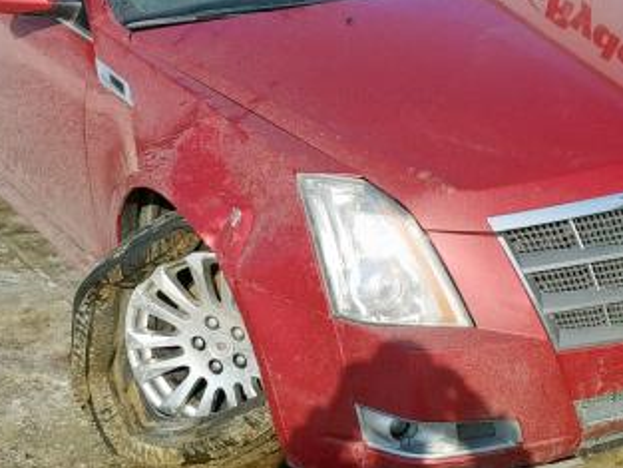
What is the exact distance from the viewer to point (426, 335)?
2687 mm

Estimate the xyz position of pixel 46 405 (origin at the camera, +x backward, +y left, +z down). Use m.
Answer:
(-3.87, 0.82, 0.53)

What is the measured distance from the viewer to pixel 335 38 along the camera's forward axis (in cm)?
343

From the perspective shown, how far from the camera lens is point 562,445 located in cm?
281

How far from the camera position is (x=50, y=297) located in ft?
15.4

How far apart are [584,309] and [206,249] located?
38.7 inches

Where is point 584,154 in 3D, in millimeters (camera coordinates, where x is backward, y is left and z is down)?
(-2808, -620, -181)

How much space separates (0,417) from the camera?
150 inches

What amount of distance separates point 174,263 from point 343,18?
2.93 feet

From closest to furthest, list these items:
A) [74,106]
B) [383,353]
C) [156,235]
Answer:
[383,353] → [156,235] → [74,106]

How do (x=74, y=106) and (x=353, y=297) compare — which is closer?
(x=353, y=297)

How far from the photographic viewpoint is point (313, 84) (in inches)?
124

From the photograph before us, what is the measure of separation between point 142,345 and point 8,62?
59.1 inches

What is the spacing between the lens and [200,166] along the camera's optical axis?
10.2 feet

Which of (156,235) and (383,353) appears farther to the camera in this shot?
(156,235)

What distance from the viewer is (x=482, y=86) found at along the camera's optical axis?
3110 millimetres

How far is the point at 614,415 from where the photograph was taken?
283 cm

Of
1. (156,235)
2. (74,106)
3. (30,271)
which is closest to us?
(156,235)

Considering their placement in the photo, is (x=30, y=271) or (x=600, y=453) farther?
(x=30, y=271)

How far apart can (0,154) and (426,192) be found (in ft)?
8.16

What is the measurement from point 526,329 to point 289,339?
0.53m

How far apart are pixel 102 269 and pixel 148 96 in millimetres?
494

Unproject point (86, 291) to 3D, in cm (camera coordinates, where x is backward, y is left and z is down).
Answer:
(-336, 60, 16)
